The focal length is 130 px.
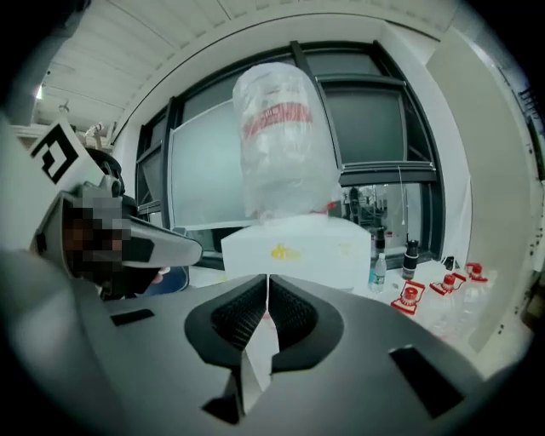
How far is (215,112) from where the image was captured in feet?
3.448

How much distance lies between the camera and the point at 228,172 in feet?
3.448

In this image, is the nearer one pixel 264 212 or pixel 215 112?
pixel 264 212

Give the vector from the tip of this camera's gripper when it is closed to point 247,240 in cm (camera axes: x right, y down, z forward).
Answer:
(-3.9, -0.3, 13.8)

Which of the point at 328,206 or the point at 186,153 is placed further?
the point at 186,153

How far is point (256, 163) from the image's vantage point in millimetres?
277

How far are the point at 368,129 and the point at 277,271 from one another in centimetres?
121.9

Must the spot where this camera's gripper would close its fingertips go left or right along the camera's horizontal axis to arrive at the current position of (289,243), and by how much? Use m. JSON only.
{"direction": "right", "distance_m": 0.040}

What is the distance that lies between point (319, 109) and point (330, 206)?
0.265 metres

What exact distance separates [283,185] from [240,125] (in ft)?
0.715

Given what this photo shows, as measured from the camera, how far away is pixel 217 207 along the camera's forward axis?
1.113 meters

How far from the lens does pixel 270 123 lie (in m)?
0.249

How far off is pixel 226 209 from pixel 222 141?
2.071ft

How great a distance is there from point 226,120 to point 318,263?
136.6cm

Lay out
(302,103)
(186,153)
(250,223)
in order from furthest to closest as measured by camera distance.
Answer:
(186,153), (250,223), (302,103)

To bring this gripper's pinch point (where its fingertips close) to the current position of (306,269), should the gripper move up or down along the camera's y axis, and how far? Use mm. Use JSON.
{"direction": "down", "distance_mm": 44}

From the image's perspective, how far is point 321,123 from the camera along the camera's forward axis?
0.871 ft

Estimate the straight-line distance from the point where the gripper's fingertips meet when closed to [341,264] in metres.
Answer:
0.160

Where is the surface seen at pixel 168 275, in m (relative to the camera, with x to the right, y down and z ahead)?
(-0.871, 0.515, 0.856)

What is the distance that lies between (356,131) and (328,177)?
92.6cm

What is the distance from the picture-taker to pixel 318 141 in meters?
0.255

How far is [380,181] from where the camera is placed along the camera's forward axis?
0.673 metres

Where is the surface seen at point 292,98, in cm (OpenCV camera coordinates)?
(5.0, -27.2, 23.7)

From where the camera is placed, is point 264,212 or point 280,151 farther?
point 264,212

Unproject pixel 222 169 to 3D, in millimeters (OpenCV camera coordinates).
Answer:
(-429, -399, 1067)

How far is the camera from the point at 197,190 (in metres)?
1.165

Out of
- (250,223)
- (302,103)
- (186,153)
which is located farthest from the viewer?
(186,153)
